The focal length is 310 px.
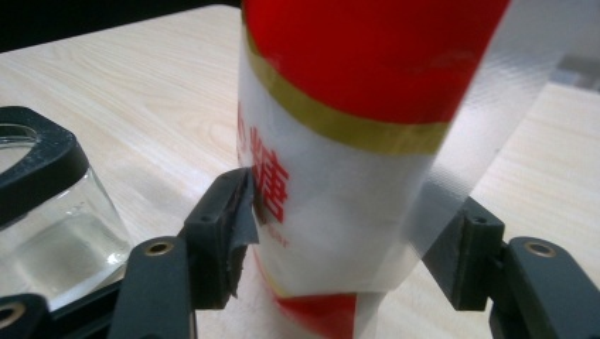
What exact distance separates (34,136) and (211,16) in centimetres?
51.4

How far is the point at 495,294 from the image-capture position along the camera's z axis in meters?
0.069

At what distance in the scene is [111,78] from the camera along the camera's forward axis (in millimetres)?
376

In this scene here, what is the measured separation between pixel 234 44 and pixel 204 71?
98 mm

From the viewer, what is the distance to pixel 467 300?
0.246 ft

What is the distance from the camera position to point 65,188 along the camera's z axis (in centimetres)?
13.2

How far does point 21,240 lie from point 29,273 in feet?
0.103

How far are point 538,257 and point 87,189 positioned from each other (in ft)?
0.559

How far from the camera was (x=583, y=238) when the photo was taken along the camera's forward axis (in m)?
0.199

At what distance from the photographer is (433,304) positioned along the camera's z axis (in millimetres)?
166

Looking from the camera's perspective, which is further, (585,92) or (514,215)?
(585,92)

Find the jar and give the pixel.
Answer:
(44,212)

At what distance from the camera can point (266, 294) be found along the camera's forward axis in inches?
6.69

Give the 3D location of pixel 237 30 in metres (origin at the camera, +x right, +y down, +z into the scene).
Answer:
(-0.104, -0.231, 0.509)

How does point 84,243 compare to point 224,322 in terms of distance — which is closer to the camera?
point 224,322

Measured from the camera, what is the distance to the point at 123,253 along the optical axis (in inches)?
7.43

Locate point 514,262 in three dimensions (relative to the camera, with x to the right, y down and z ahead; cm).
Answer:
(4.4, 1.9, 6.2)

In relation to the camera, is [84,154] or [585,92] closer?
[84,154]
